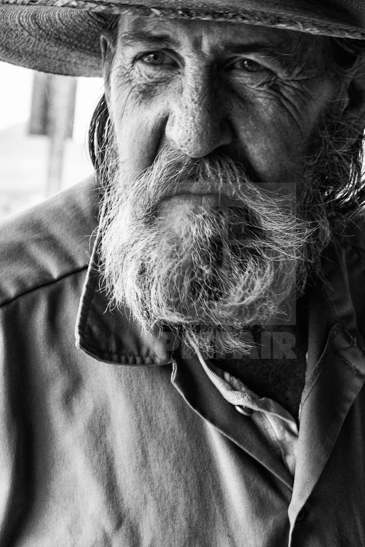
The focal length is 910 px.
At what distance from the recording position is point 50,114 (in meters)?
6.34

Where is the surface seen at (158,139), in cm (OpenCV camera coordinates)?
(-4, -23, 155)

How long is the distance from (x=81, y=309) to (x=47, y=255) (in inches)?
5.2

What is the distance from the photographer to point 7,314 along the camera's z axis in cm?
153

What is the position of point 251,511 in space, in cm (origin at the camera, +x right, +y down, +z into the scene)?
(11, 39, 150)

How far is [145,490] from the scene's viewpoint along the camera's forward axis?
1493 mm

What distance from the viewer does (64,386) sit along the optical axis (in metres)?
1.54

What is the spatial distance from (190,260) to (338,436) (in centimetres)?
41

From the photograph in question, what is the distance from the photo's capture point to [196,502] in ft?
4.94

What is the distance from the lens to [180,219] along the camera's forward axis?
156 cm

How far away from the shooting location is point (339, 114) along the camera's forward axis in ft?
5.81

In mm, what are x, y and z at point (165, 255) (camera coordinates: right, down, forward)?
(-30, -32, 1572)

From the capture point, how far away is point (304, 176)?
1725mm

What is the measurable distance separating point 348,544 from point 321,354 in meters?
0.34

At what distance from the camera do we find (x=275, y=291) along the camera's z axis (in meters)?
1.72

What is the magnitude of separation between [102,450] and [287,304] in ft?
1.60

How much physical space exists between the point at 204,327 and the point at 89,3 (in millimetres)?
602

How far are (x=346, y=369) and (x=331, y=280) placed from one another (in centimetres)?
21
